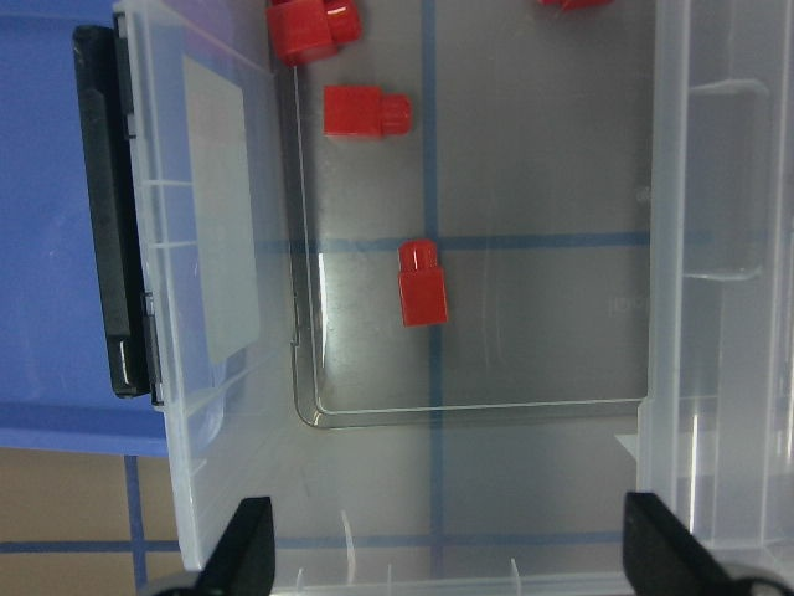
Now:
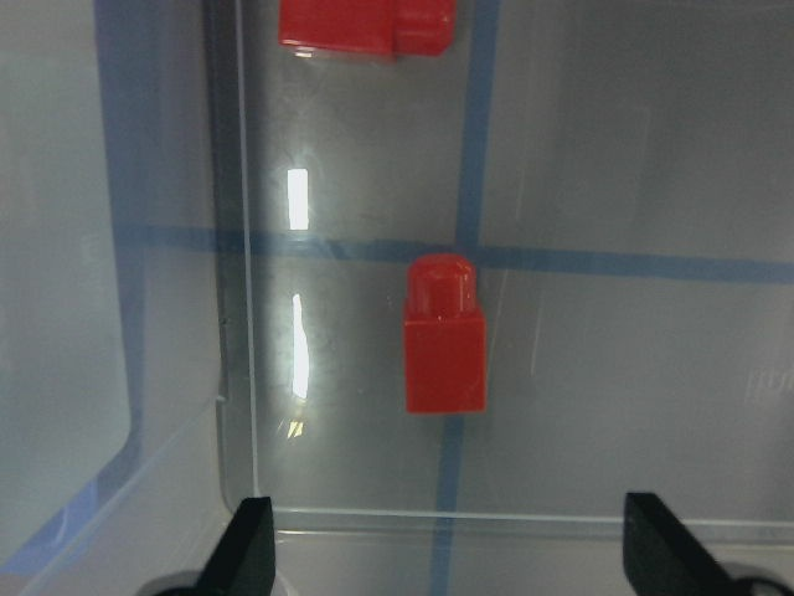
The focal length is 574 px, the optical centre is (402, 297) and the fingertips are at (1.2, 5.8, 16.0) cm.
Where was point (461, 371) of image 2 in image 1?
[432, 300]
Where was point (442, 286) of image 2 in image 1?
[417, 253]
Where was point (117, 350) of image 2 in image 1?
[254, 284]
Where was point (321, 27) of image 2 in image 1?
[344, 124]
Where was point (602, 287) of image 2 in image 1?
[512, 255]
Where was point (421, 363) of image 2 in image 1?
[409, 296]
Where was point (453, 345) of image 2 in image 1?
[426, 284]
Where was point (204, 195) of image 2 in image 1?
[283, 220]
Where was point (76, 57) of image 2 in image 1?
[235, 146]
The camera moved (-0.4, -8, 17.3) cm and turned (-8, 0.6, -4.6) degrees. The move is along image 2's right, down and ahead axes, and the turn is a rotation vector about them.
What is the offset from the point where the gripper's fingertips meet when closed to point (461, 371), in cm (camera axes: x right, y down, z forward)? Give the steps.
Same point in image 1: (432, 300)
Lens distortion: small
Without the rotation = (432, 300) rotated by (8, -0.6, 4.6) degrees = (429, 222)
Parallax in y = 222 - 371 = -149 px
Pixels from centre = 222 - 297 = -75 px
Depth = (focal length × move down - pixels from centre × move ahead) / parallax = (574 × (-8) - (-75) × 17.3) / (-149) = (-4592 - (-1297.5)) / (-149) = -3294.5 / (-149) = 22.1 cm
Right of the camera = (x - centre x) × depth / focal length = (461 - 402) × 22.1 / 574 = 2.3 cm
Down from the camera = (y - centre y) × depth / focal length = (371 - 297) × 22.1 / 574 = 2.8 cm
From the fingertips = (right, down, depth) - fingertips = (2.3, 2.8, 22.1) - (1.2, 5.8, 16.0) = (1.1, -3.0, 6.1) cm
Would the fingertips close on that exact spot? no
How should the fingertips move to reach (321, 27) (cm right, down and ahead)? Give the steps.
Same point in image 1: (344, 124)
Lens distortion: small
Without the rotation = (344, 124) rotated by (8, -0.6, 4.6) degrees = (353, 27)
Parallax in x = 353 - 321 = 32 px
Pixels from centre = 353 - 402 = -49 px
Depth = (focal length × move right - pixels from centre × move ahead) / parallax = (574 × (-0.4) - (-49) × 17.3) / 32 = (-229.6 - (-847.7)) / 32 = 618.1 / 32 = 19.3 cm
Right of the camera = (x - centre x) × depth / focal length = (321 - 402) × 19.3 / 574 = -2.7 cm
Down from the camera = (y - centre y) × depth / focal length = (27 - 297) × 19.3 / 574 = -9.1 cm
From the fingertips = (right, down, depth) - fingertips = (-2.7, -9.1, 19.3) - (1.2, 5.8, 16.0) = (-3.9, -14.9, 3.3) cm
Would the fingertips close on that exact spot? no
